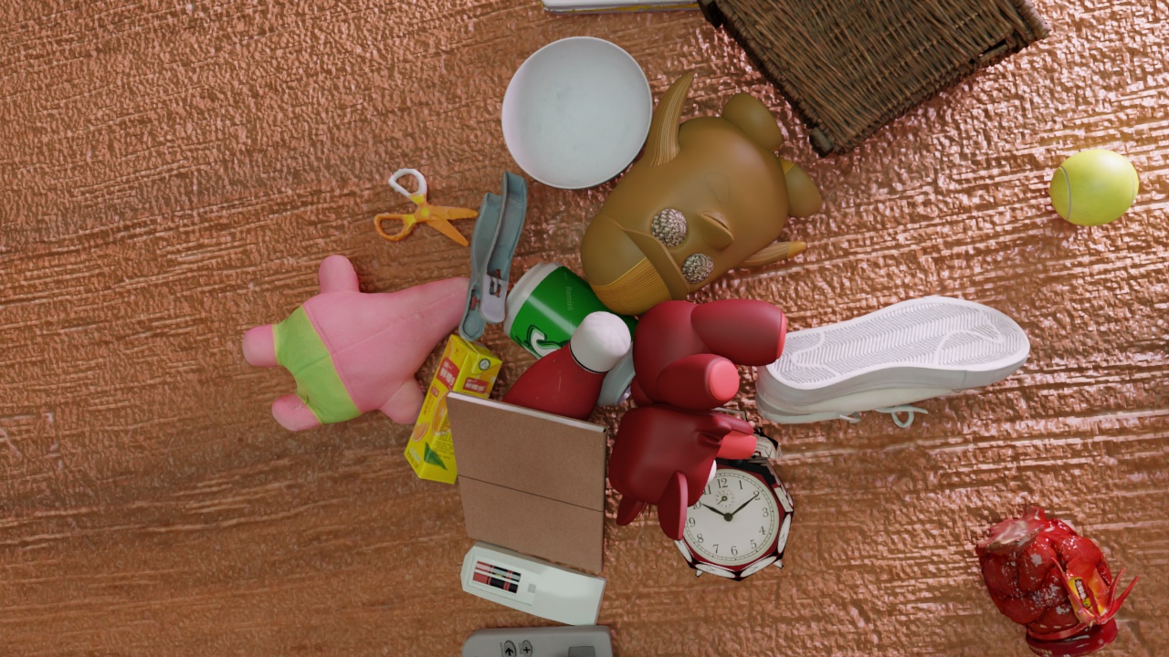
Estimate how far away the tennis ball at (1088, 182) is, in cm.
71.9
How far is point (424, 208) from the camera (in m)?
0.862
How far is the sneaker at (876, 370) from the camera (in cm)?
74.8
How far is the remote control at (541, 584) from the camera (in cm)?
82.4
